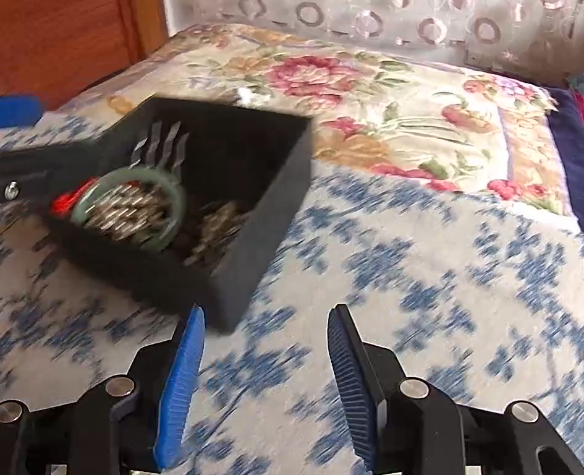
Q1. the camera and the bed at (390, 94) less than 30 in apart? Yes or no?
A1. no

Q2. For my depth test, please say which of the spot at pixel (422, 188) and the spot at pixel (42, 148) is the farther object.
A2. the spot at pixel (422, 188)

Q3. Going by depth from the camera, is the spot at pixel (258, 348) the nearer one relative to the spot at pixel (112, 120)? Yes or no?
A3. yes

Q4. What's the 3D distance the bed at (390, 94) to the spot at pixel (42, 148) in inches?
A4. 39.5 in

Q5. What depth does the camera see the spot at pixel (560, 30) at in inches?
A5. 52.0 in

Q6. What is the distance between the spot at pixel (204, 31) and the spot at pixel (112, 120), measured point to point in inches?
A6. 25.3 in

